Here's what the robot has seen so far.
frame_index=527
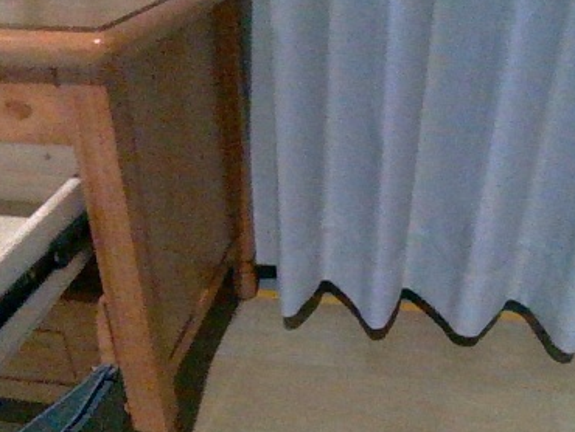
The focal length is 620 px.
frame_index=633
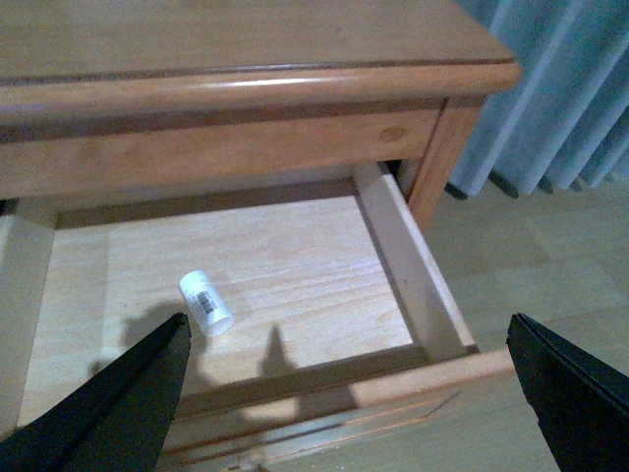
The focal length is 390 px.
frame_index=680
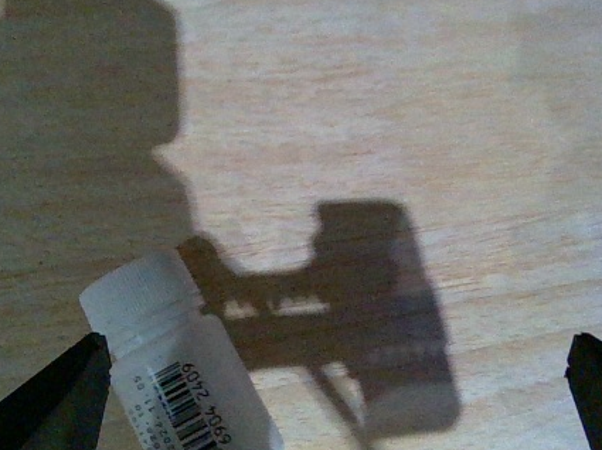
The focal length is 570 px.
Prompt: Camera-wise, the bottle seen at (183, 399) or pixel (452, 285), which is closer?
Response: The bottle seen at (183, 399)

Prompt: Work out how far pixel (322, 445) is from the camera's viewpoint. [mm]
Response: 152 millimetres

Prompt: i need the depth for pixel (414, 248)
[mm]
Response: 168 millimetres

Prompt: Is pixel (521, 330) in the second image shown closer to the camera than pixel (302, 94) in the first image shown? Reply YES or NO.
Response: YES

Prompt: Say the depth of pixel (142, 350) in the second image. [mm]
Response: 82 millimetres

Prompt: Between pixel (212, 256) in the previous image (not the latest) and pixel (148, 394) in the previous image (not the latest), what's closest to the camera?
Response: Pixel (148, 394) in the previous image (not the latest)

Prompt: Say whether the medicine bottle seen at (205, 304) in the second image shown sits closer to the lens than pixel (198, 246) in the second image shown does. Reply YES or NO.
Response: YES

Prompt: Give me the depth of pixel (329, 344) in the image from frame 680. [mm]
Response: 158 millimetres

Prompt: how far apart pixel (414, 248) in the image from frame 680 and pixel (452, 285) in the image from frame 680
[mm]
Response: 16 millimetres

